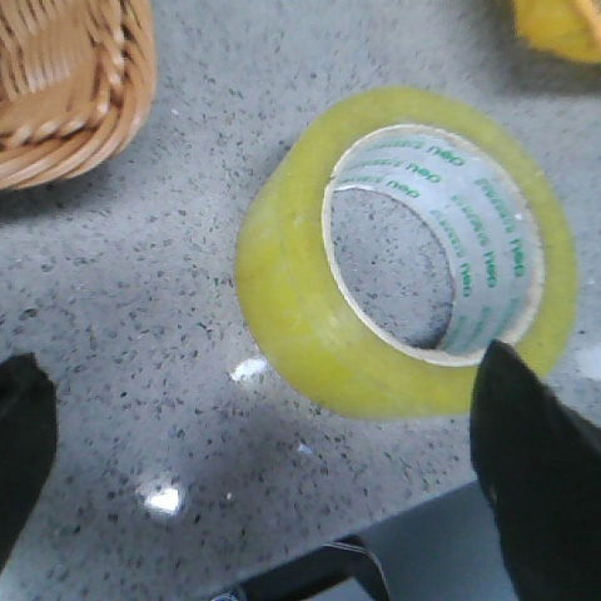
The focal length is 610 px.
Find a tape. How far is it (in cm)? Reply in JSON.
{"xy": [415, 147], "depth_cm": 22.0}
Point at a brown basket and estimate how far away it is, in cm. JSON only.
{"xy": [6, 94], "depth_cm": 19.6}
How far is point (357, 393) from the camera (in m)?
0.185
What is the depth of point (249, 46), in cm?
25.4
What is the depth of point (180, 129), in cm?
23.3
